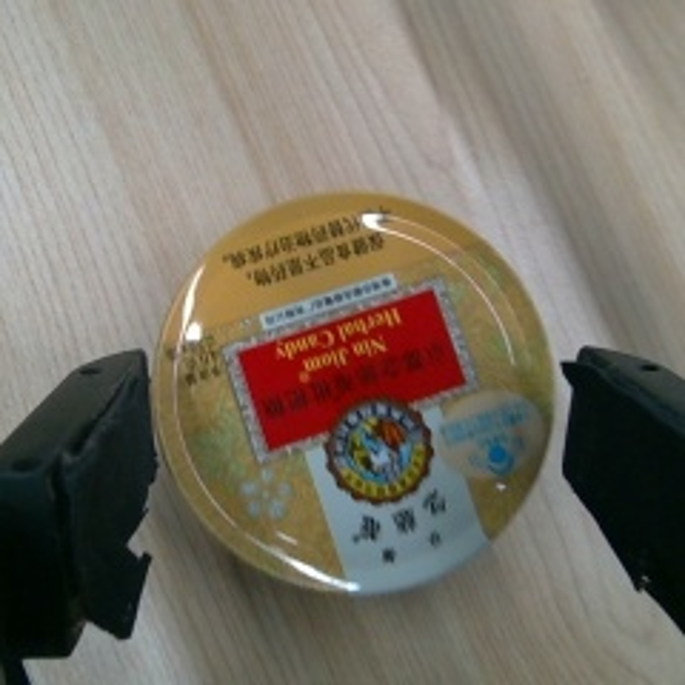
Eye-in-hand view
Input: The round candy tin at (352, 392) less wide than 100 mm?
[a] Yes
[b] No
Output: a
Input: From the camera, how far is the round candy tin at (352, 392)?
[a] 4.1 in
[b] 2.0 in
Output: a
